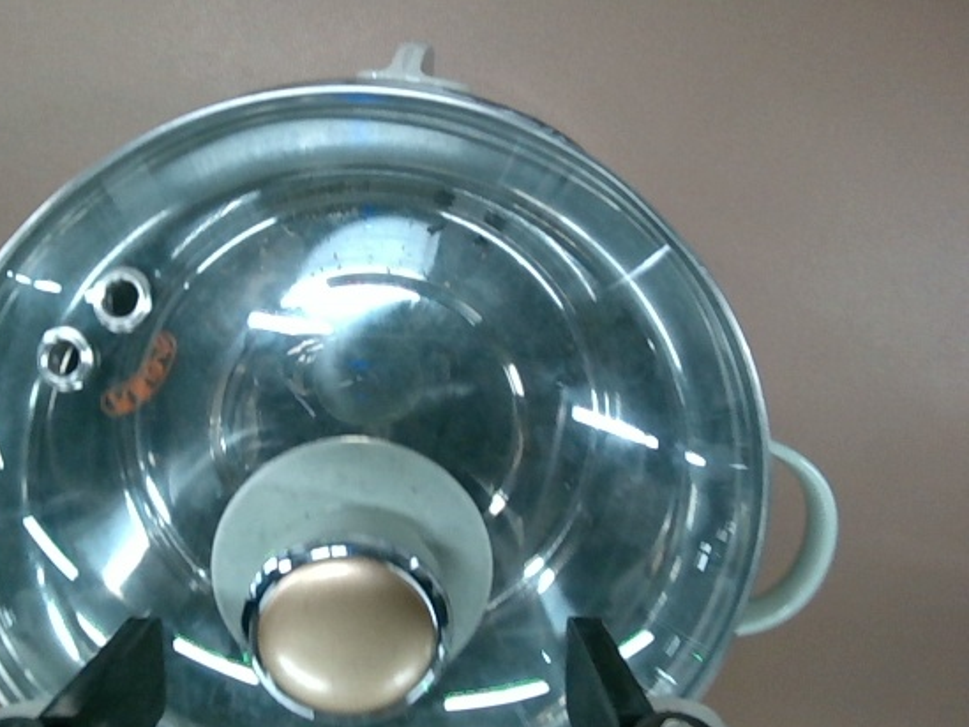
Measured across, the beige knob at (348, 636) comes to 4 cm.
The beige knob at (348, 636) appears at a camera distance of 14 cm.
